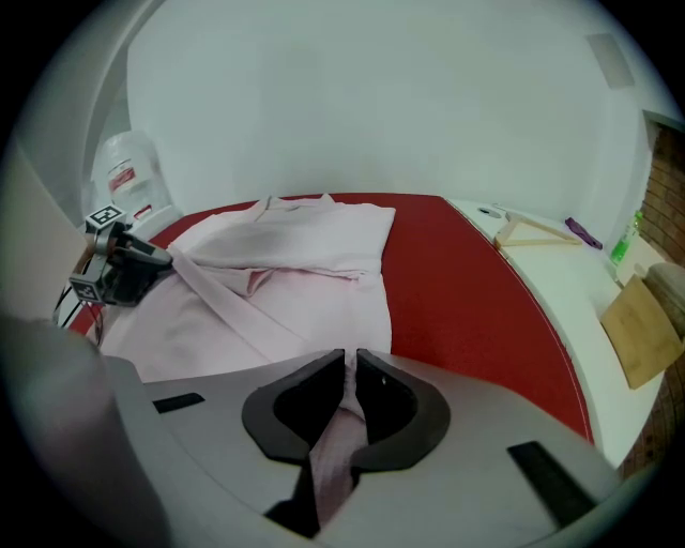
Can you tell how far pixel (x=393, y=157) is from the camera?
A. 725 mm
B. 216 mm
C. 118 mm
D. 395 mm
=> D
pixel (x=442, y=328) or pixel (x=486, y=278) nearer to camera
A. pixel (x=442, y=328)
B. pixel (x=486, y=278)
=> A
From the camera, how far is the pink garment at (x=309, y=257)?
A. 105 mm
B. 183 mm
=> B
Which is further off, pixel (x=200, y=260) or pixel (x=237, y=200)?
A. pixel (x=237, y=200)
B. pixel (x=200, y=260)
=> A
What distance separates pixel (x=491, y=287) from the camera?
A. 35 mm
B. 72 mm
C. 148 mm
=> C
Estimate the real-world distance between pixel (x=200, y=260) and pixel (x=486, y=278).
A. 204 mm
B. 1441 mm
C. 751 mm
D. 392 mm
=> D
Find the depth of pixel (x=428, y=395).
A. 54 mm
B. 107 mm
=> A
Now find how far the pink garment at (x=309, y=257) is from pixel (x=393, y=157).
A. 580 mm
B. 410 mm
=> B
